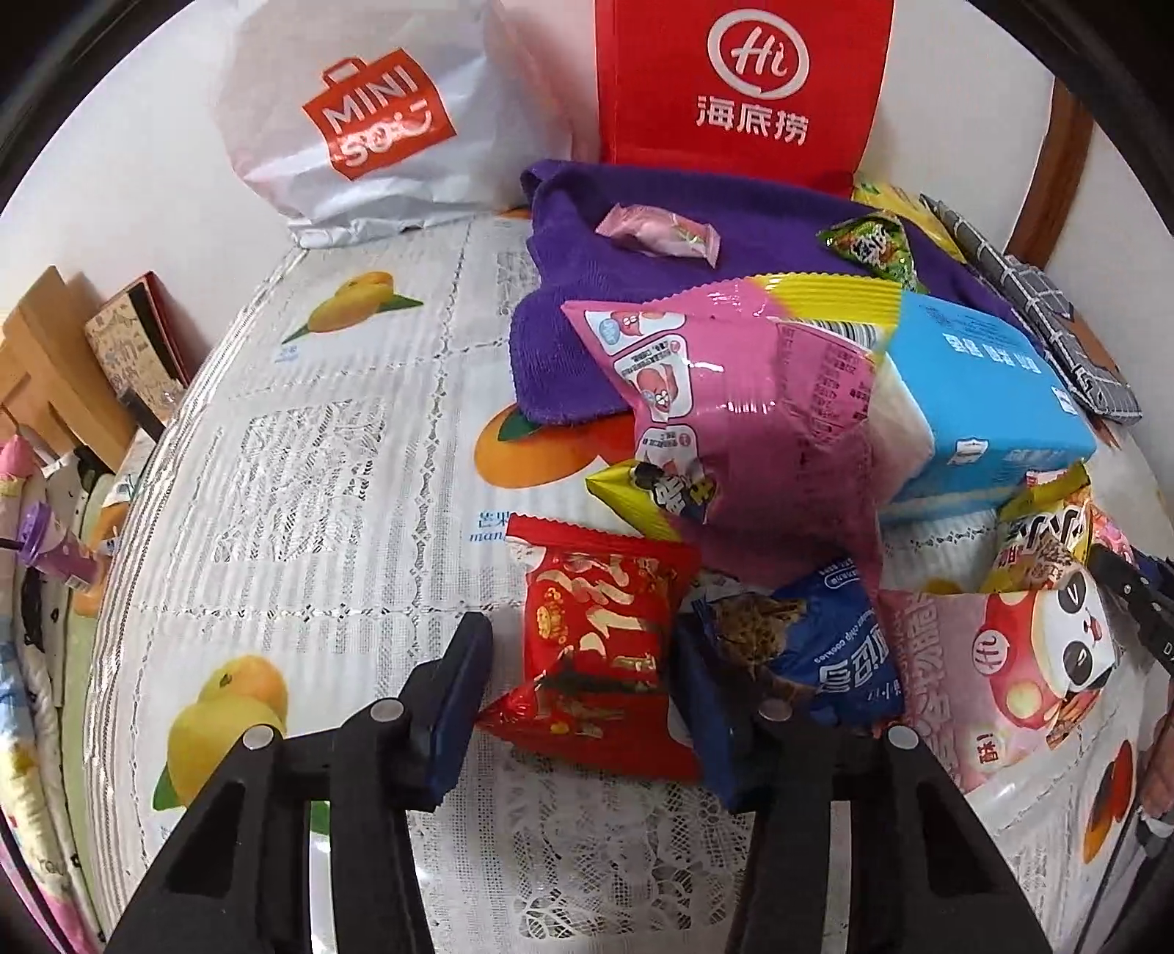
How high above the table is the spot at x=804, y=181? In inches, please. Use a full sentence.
Measured up from the table, the spot at x=804, y=181 is at 1.5 in.
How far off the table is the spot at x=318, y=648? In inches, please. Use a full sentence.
The spot at x=318, y=648 is 0.0 in above the table.
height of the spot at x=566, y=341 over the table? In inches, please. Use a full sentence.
The spot at x=566, y=341 is 0.9 in above the table.
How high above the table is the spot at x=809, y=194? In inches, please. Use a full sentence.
The spot at x=809, y=194 is 1.2 in above the table.
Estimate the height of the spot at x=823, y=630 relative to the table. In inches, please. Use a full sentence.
The spot at x=823, y=630 is 0.7 in above the table.
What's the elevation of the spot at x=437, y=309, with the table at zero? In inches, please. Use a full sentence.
Relative to the table, the height of the spot at x=437, y=309 is 0.0 in.
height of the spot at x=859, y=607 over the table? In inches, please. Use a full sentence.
Relative to the table, the height of the spot at x=859, y=607 is 0.7 in.
